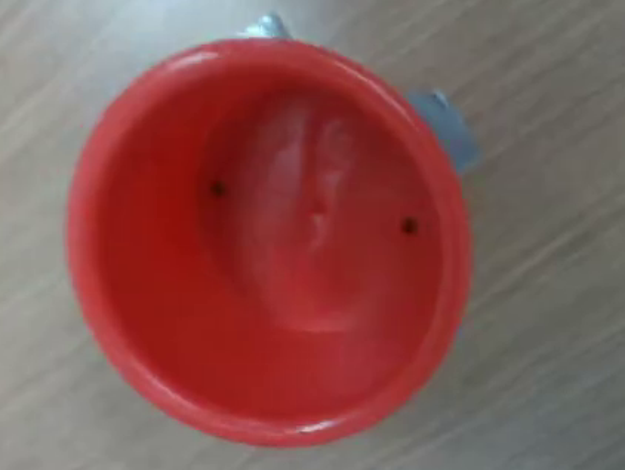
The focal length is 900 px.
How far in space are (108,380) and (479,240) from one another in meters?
0.132

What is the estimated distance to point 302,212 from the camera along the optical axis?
0.274m

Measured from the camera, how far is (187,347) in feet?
0.774

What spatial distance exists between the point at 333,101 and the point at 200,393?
0.094 meters

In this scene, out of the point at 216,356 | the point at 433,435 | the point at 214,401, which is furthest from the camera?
the point at 433,435

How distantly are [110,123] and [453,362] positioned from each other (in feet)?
0.435

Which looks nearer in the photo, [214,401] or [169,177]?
[214,401]

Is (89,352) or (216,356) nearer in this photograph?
(216,356)

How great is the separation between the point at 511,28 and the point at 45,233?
0.160 metres

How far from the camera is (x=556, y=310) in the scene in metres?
0.271

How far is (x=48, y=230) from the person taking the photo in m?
0.297

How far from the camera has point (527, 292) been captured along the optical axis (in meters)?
0.272

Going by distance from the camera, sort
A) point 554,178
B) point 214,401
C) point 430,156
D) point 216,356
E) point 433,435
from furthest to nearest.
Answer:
point 433,435
point 554,178
point 216,356
point 214,401
point 430,156

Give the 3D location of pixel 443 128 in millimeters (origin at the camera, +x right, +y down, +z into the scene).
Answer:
(38, -31, 267)

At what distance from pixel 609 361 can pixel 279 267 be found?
10.2 centimetres

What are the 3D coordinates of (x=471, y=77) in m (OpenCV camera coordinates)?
(0.046, -0.045, 0.262)

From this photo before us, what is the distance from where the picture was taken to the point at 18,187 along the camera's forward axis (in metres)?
0.296

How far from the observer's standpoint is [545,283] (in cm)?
27.0

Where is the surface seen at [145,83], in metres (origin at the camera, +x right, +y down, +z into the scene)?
(-0.038, -0.034, 0.205)

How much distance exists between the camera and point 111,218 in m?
0.222

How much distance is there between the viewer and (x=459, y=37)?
0.260m

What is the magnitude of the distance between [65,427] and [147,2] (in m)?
0.146

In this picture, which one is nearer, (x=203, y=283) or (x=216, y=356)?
(x=216, y=356)
